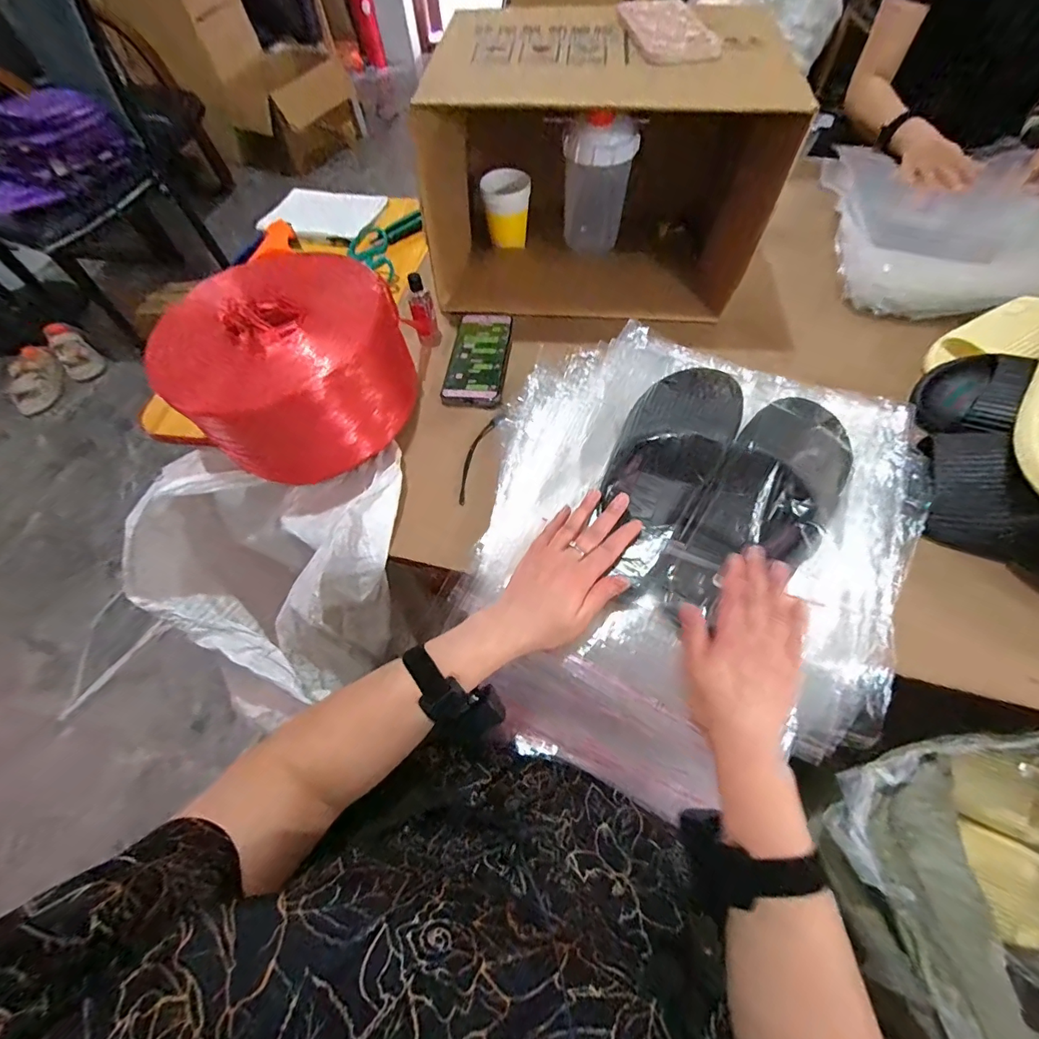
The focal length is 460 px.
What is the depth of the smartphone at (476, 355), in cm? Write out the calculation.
Edge pixels: (488, 314), (468, 406)
True size parallel to the image plane ≈ 12.7 cm
Apparent size = √((488 − 468)² + (406 − 314)²) = 94 px
Depth = focal length × true size ÷ apparent size = 460 × 12.7 ÷ 94 = 62.1 cm
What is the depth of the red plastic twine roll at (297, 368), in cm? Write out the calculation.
Edge pixels: (143, 363), (415, 365)
True size parallel to the image plane ≈ 32.6 cm
Apparent size = √((415 − 143)² + (365 − 363)²) = 272 px
Depth = focal length × true size ÷ apparent size = 460 × 32.6 ÷ 272 = 55.1 cm
